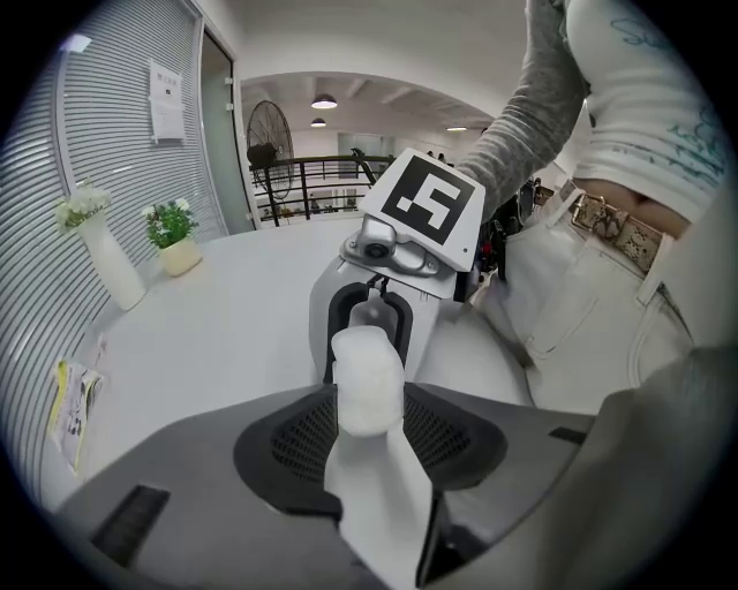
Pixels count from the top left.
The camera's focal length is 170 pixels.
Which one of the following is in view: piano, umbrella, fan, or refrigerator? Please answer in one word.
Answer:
Fan
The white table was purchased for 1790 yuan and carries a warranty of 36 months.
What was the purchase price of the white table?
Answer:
The white table was purchased for 1790 yuan.
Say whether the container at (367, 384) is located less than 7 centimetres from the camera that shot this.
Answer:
no
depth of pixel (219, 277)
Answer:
roughly 30.5 centimetres
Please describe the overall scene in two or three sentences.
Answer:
A wide-angle view shows a gripper device with a black-and-white square marker above a white tabletop, with flowers in a white vase and a pale yellow pot at the left. A person in a white top, pale trousers and a patterned belt stands at the right. Behind them are window blinds, a large fan, a dark railing and ceiling lamps.
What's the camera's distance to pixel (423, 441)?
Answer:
roughly 7.1 centimetres
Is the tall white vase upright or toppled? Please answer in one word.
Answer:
Upright
